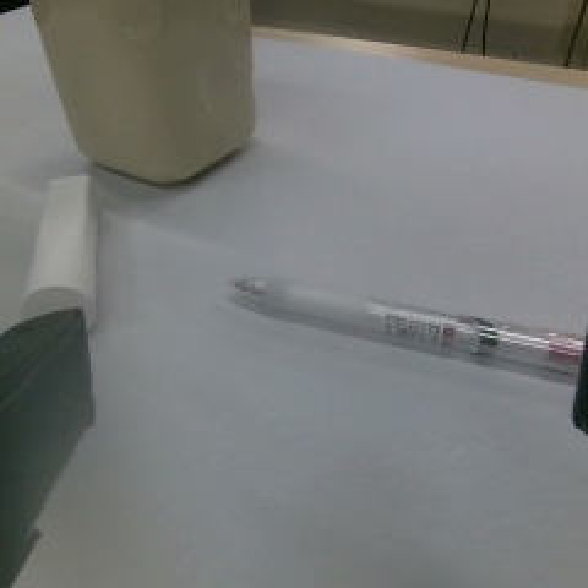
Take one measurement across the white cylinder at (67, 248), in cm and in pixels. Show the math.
True span ≈ 2.2 cm
Edge pixels: (34, 245), (95, 251)
Apparent span = sqrt((95 - 34)^2 + (251 - 245)^2) = 61 px
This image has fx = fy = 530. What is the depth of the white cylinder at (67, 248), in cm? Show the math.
Distance from the camera = focal length * true span / apparent span = 530 * 2.2 / 61 = 19.1 cm
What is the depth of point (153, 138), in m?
0.247
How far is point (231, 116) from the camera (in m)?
0.270
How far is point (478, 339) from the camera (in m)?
0.173
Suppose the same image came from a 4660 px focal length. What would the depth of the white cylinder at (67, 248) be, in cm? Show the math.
Distance from the camera = focal length * true span / apparent span = 4660 * 2.2 / 61 = 168.1 cm
